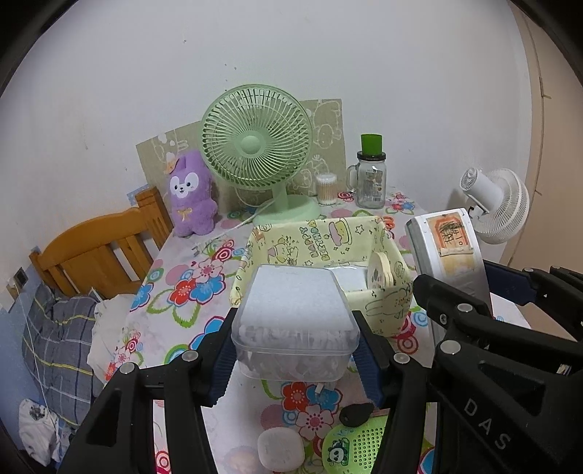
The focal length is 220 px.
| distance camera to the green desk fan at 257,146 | 355 mm. |
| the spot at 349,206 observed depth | 569 mm. |
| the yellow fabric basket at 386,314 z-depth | 227 mm. |
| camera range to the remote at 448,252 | 107 mm. |
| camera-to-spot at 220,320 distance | 328 mm. |
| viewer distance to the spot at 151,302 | 376 mm. |
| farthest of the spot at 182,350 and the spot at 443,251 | The spot at 182,350. |
